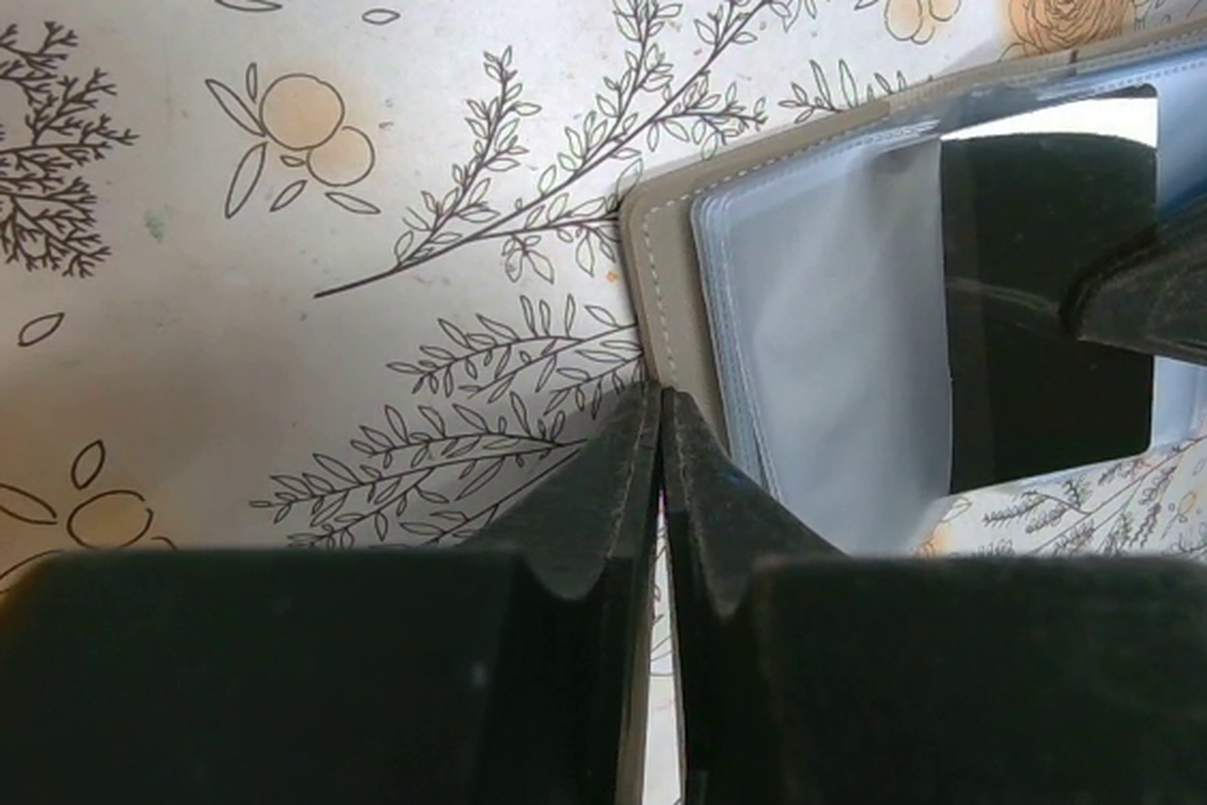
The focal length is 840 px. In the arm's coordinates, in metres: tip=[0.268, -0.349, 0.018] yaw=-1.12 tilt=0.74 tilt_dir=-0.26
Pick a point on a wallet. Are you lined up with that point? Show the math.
Wallet: at (824, 270)
Spot straight below the gripper: (648, 399)
Gap right in the image ~ 0.032 m
Gap up in the image ~ 0.022 m
Image right, in the arm's axes = (cos(yaw), sin(yaw)) = (cos(-1.12), sin(-1.12)) = (0.436, -0.900)
Image up, in the arm's axes = (-sin(yaw), cos(yaw)) = (0.900, 0.436)
Move = gap right * image right + gap up * image up = 0.032 * (0.436, -0.900) + 0.022 * (0.900, 0.436) = (0.034, -0.019) m
Goal = tip + move = (0.268, -0.349) + (0.034, -0.019) = (0.302, -0.368) m
Length of the move = sqrt(0.034**2 + (-0.019)**2) = 0.039 m
Lined up (within 0.02 m)? 0.039 >= 0.02, so no
